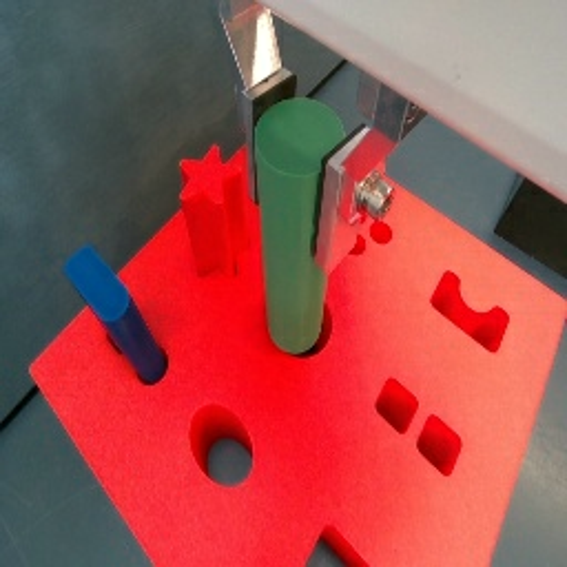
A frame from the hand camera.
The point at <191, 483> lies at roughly 169 mm from the camera.
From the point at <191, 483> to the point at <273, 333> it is 70 mm.
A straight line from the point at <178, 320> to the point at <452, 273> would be 173 mm long.
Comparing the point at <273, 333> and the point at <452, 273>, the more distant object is the point at <452, 273>.
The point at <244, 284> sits 217 mm from the camera.
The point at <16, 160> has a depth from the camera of 227 mm.
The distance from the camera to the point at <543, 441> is 224 mm.
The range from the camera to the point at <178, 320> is 208 mm.
